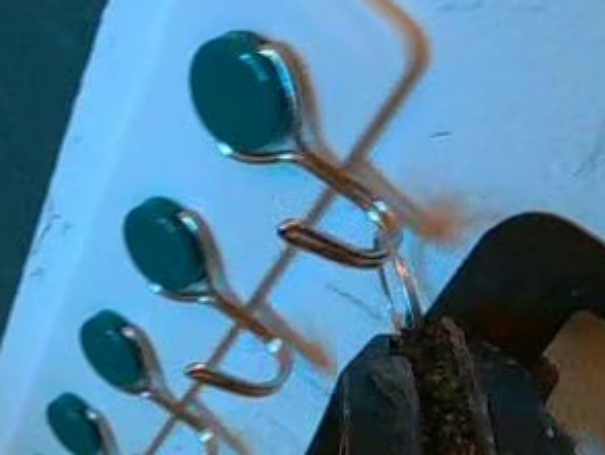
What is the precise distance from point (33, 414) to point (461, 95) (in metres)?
0.172

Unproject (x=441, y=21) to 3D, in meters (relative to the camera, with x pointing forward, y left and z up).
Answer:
(0.110, -0.018, 0.027)

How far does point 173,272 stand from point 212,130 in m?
0.035

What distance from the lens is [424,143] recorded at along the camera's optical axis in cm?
11.8

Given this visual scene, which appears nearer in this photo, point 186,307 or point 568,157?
point 568,157

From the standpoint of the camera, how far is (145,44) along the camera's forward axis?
145 mm

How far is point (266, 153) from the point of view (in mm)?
132

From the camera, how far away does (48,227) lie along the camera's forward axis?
0.188 metres

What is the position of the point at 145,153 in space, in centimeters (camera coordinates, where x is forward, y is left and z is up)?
(15.7, 2.9, 1.4)

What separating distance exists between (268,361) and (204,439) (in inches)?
1.45

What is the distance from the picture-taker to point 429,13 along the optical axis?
0.361 ft

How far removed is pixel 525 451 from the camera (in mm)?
79

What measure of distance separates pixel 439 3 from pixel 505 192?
2.7cm

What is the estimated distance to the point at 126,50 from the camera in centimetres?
14.8

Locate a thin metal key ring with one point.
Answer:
(400,272)

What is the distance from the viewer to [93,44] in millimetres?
153

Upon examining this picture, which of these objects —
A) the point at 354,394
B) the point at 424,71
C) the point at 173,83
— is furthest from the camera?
the point at 173,83

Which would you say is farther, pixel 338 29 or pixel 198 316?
pixel 198 316
